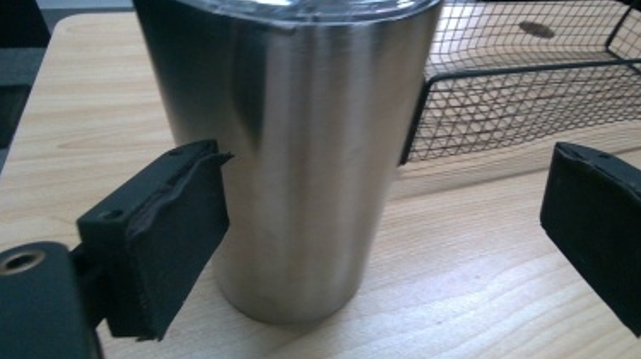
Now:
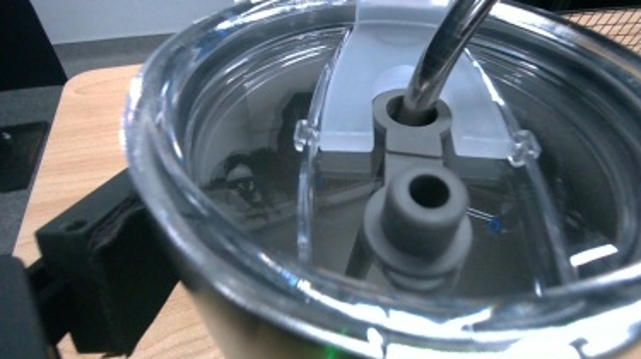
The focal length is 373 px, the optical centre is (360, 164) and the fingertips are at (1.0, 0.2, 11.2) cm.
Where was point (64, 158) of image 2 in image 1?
[56, 81]
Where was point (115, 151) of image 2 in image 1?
[102, 79]
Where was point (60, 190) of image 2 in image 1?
[52, 105]
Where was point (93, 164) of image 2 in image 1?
[83, 88]
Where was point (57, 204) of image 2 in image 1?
[51, 115]
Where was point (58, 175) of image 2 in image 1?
[51, 93]
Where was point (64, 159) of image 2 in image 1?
[56, 82]
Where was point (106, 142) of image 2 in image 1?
[94, 72]
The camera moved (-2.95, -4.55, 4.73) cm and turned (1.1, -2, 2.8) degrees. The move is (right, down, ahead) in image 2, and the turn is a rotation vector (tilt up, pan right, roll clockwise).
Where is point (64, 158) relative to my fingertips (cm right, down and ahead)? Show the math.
Match in image 1: (56, 81)
Lens distortion: small
With the camera's turn undone = (56, 81) rotated by (-1.1, 2, -2.8) degrees = (75, 105)
Parallax in y = 105 - 158 = -53 px
Pixels from centre = 105 - 164 = -59 px
Depth = (focal length * move down - pixels from centre * move ahead) / parallax = (373 * (-4.55) - (-59) * 4.73) / (-53) = (-1697.15 - (-279.07)) / (-53) = -1418.08 / (-53) = 26.8 cm
Right of the camera ≈ -21.6 cm
Down from the camera ≈ -0.5 cm
Offset = (right, down, depth) - fingertips = (-21.6, -0.5, 26.8) - (1.0, 0.2, 11.2) = (-22.6, -0.7, 15.6) cm
Would the fingertips close on that exact spot? no
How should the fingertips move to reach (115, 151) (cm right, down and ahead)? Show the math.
Match in image 1: (102, 79)
Lens distortion: small
With the camera's turn undone = (102, 79) rotated by (-1.1, 2, -2.8) degrees = (118, 100)
Parallax in y = 100 - 151 = -51 px
Pixels from centre = 100 - 164 = -64 px
Depth = (focal length * move down - pixels from centre * move ahead) / parallax = (373 * (-4.55) - (-64) * 4.73) / (-51) = (-1697.15 - (-302.72)) / (-51) = -1394.43 / (-51) = 27.3 cm
Right of the camera ≈ -18.2 cm
Down from the camera ≈ -1.0 cm
Offset = (right, down, depth) - fingertips = (-18.2, -1.0, 27.3) - (1.0, 0.2, 11.2) = (-19.2, -1.2, 16.1) cm
Would the fingertips close on that exact spot? no
